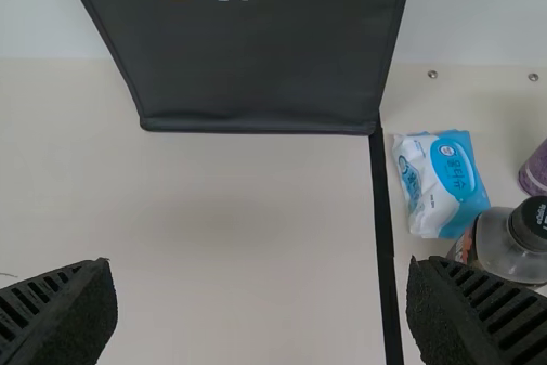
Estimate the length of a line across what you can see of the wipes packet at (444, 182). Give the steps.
Real size ≈ 8.4 cm
Edge pixels: (403, 192), (479, 175)
Apparent size = √((479 - 403)² + (192 - 175)²) = 78 px
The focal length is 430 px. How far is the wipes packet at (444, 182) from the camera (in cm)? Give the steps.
Distance from the camera = focal length × real size / apparent size = 430 × 8.4 / 78 = 46.3 cm
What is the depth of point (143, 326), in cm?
43.2
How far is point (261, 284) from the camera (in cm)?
45.4
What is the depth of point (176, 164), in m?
0.516
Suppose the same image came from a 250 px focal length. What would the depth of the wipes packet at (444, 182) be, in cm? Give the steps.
Distance from the camera = focal length × real size / apparent size = 250 × 8.4 / 78 = 26.9 cm
